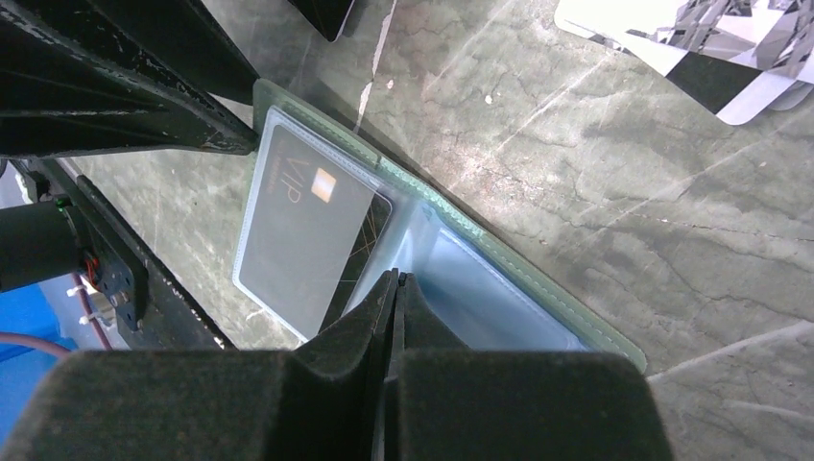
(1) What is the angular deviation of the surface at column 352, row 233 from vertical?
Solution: 83 deg
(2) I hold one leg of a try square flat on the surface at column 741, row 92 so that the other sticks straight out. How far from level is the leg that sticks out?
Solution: 87 deg
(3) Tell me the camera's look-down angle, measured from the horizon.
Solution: 49 deg
